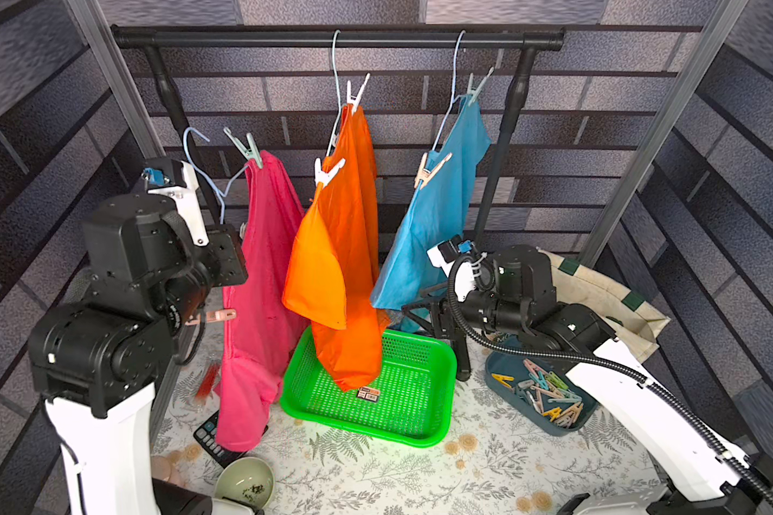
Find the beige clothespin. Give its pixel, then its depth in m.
(425, 174), 0.603 m
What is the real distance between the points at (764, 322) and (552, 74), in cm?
62.9
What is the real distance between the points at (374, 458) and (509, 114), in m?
0.725
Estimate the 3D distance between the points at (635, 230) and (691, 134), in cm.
25.3
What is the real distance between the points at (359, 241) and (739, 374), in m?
0.762
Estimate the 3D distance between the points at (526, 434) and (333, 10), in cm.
97.7
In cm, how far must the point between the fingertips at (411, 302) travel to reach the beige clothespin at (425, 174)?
20.8
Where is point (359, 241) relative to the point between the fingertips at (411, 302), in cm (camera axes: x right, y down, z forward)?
-9.5, -12.7, 15.3
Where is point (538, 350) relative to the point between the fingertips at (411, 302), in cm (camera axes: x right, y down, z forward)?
14.3, 6.1, -17.5
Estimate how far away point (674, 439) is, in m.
0.419
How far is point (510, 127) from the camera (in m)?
0.677
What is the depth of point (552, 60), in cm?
83.4
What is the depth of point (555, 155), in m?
0.997
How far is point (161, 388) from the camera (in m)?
1.026
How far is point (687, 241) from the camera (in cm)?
85.2
